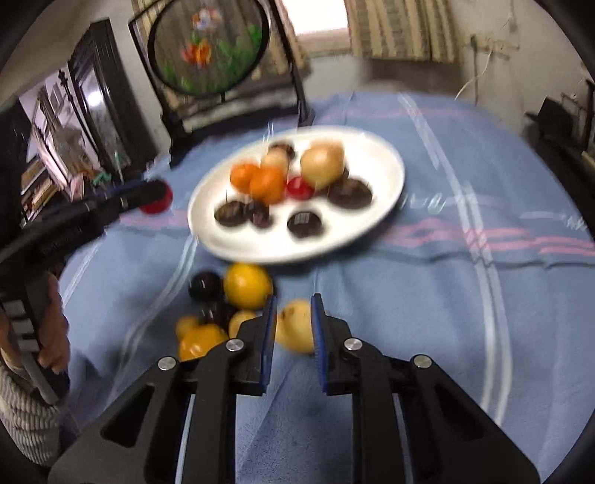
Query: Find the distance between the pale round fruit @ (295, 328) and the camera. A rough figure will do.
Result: 132 millimeters
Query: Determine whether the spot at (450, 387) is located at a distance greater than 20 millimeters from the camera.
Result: yes
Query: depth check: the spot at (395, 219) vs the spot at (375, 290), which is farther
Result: the spot at (395, 219)
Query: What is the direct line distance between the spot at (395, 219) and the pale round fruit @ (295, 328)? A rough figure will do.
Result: 140 millimeters
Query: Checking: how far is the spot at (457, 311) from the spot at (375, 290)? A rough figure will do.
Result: 67 millimeters
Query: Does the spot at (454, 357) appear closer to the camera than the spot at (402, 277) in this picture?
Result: yes
